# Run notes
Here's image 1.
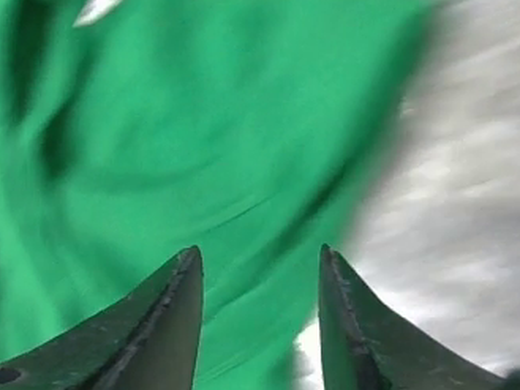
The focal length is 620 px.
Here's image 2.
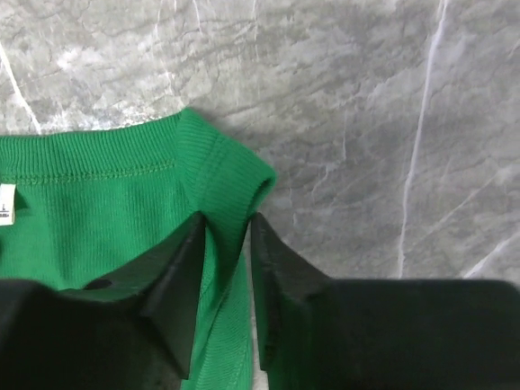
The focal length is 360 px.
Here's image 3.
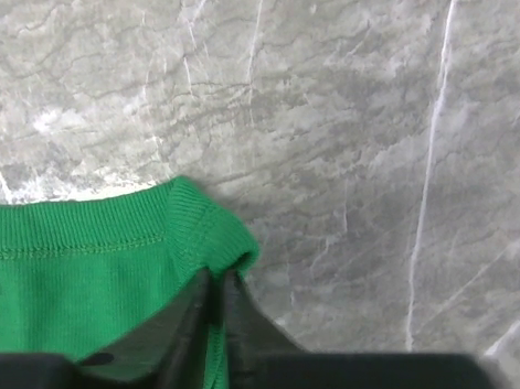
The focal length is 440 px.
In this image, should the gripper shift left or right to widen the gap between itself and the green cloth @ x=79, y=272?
right

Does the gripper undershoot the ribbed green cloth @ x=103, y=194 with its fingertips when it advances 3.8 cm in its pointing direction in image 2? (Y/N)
N

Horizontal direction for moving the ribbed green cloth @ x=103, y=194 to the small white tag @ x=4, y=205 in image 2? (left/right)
left

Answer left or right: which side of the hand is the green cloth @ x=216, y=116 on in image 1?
left

